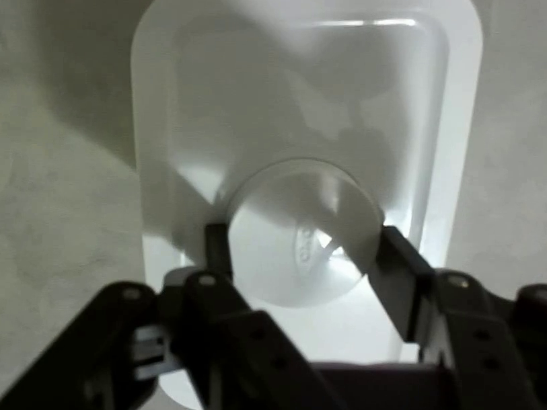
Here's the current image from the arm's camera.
In the actual world, the spot at (129, 288) is how far from the spot at (140, 267)?
a) 53 cm b) 26 cm
b) 26 cm
Judging from the image, how far is the spot at (277, 160) from the spot at (64, 98)?
a) 20 cm b) 5 cm c) 13 cm d) 8 cm
a) 20 cm
How far does the spot at (112, 39) lie from the point of view of this shot?
a) 29 cm b) 4 cm c) 16 cm d) 8 cm
a) 29 cm
Could you work out the distance between the spot at (112, 39) and the spot at (98, 310)?
a) 41 cm b) 23 cm
b) 23 cm
